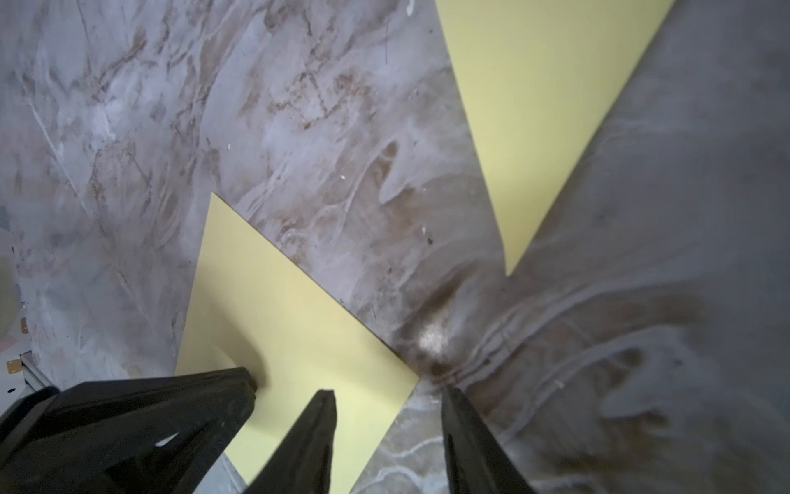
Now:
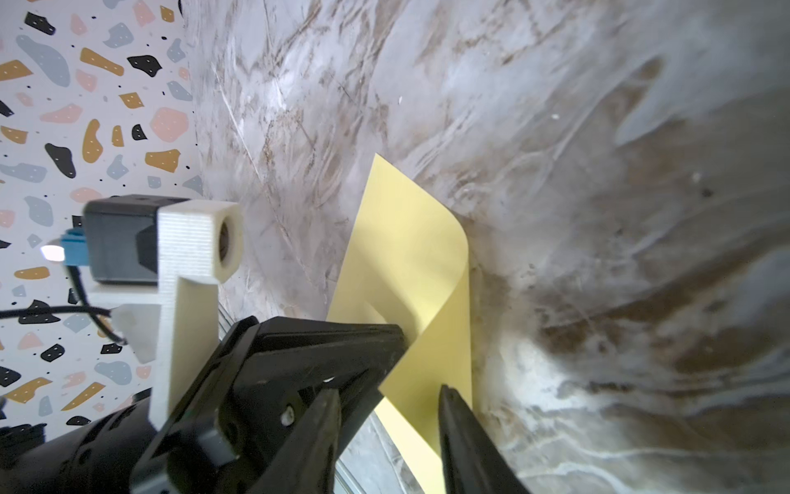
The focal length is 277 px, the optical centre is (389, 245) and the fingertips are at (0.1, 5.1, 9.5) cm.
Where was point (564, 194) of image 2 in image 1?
[355, 240]
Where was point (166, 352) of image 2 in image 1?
out of view
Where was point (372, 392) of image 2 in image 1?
[207, 450]
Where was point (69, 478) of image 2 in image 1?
out of view
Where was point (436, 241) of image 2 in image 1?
[274, 280]
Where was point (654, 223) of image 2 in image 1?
[407, 263]
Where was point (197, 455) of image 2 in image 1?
out of view
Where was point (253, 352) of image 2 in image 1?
[31, 439]
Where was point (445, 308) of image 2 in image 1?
[285, 347]
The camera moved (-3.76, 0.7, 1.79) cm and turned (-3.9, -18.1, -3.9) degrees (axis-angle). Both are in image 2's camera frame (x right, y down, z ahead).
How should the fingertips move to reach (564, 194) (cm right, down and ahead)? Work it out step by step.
In image 1: (355, 240)
Lens distortion: small
With the camera's turn undone = (355, 240) rotated by (3.9, 18.1, 3.9) degrees = (444, 221)
Shift in x = 444 - 564 = -120 px
Pixels from centre = 444 - 389 = 55 px
Depth = (focal length × move right - pixels from centre × move ahead) / shift = (277 × (-3.76) - 55 × 1.79) / (-120) = (-1041.52 - 98.45) / (-120) = -1139.97 / (-120) = 9.5 cm
Right of the camera = (x - centre x) × depth / focal length = (564 - 389) × 9.5 / 277 = 6.0 cm
Down from the camera = (y - centre y) × depth / focal length = (194 - 245) × 9.5 / 277 = -1.7 cm
From the fingertips = (right, down, depth) - fingertips = (6.0, -1.7, 9.5) - (0.1, 5.1, 9.5) = (5.9, -6.8, 0.0) cm
Would the fingertips close on that exact spot? no
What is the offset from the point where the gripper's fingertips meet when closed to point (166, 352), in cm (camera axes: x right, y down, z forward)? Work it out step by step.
In image 1: out of view, so can't triangulate
Depth ≈ 11.0 cm
Right of the camera ≈ -8.9 cm
Down from the camera ≈ 4.0 cm
From the fingertips = (right, down, depth) - fingertips = (-8.9, 4.0, 11.0) - (0.1, 5.1, 9.5) = (-9.0, -1.1, 1.5) cm
Would the fingertips close on that exact spot? no
